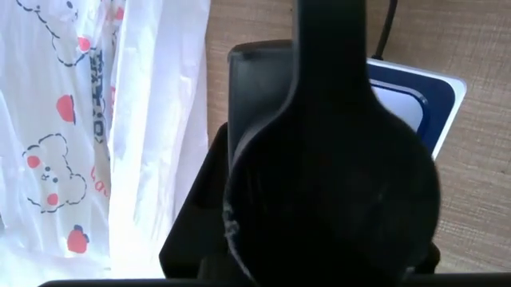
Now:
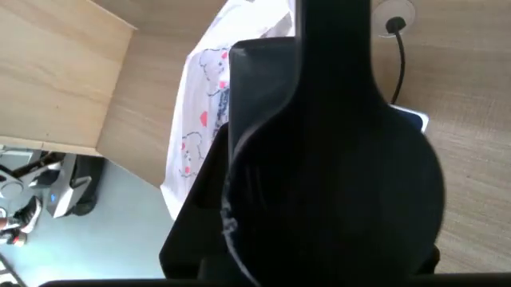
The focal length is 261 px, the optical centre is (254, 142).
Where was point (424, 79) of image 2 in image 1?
[430, 4]
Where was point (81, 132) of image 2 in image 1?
out of view
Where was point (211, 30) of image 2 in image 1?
out of view
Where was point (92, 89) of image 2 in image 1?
out of view
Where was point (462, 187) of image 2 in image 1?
[493, 189]
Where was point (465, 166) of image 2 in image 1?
[498, 154]
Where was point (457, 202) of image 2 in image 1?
[485, 213]
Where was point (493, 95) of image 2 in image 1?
out of view
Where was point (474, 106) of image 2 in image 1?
out of view
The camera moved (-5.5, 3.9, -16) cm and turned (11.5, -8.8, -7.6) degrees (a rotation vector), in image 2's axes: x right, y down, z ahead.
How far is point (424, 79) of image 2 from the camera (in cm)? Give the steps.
Same point in image 1: (430, 4)
Lens distortion: small
Corrected for the turn = (430, 4) rotated by (-11.5, 8.8, 7.6) degrees = (493, 80)
Shift in x = 493 − 424 = 69 px
Pixels from centre = 493 − 254 = 239 px
Depth = (focal length × move right − pixels from centre × move ahead) ÷ shift = (261 × (-5.5) − 239 × (-16)) ÷ 69 = (-1435.5 − (-3824)) ÷ 69 = 2388.5 ÷ 69 = 34.6 cm
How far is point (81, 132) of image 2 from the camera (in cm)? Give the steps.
Same point in image 1: out of view, so can't triangulate
Depth ≈ 63.2 cm
